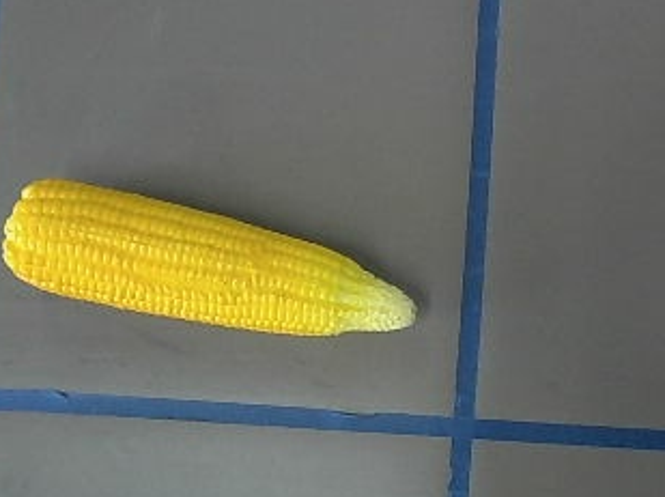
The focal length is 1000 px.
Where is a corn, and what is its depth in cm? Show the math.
Position in the image: (192, 257)
Endpoints: (6, 225), (416, 314)
Size in the image = √((416 − 6)² + (314 − 225)²) = 420 px
Actual size ≈ 18.3 cm
Distance = focal length × actual size ÷ size in the image = 1000 × 18.3 ÷ 420 = 43.6 cm
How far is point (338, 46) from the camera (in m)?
0.482
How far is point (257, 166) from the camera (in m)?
0.480
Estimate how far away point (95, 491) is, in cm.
47.2
